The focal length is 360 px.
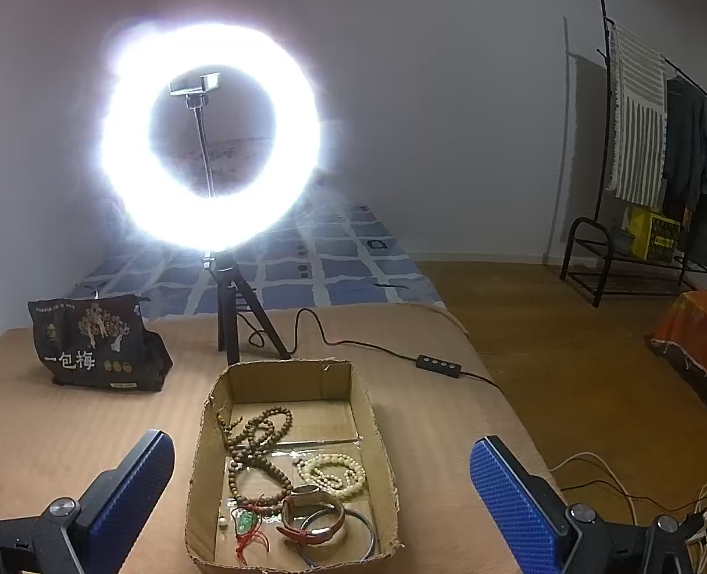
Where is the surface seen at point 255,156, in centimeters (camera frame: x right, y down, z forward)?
(-30.8, -43.3, 108.5)

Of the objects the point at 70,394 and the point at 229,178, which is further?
the point at 229,178

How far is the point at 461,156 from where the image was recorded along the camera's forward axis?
1687 millimetres

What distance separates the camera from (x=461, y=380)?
0.506 meters

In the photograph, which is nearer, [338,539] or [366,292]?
[338,539]

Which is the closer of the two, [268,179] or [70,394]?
[268,179]

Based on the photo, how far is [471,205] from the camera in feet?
5.943

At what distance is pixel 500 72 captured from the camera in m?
1.495

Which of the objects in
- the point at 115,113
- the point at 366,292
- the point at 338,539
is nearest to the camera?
the point at 338,539

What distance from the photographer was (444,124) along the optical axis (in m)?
1.605

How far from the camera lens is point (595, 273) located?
1.869 m

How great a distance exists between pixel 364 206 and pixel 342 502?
55.87 inches

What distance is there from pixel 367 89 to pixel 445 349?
1.367 m

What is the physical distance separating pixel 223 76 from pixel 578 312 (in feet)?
5.541

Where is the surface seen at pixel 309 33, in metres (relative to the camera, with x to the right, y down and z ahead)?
(-0.163, -1.160, 1.320)

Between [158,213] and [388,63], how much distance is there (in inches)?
58.03

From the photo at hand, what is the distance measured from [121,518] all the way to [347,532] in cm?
27.8

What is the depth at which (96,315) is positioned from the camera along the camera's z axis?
1.335 feet

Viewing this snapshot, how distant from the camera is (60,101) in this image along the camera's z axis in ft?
2.250

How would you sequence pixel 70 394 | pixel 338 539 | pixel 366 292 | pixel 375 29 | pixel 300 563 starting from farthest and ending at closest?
pixel 375 29 > pixel 366 292 > pixel 70 394 > pixel 338 539 > pixel 300 563

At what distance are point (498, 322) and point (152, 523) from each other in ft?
4.462

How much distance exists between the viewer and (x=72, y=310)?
40.3 cm

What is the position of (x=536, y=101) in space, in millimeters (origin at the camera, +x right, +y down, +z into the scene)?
(1010, -1028, 1578)
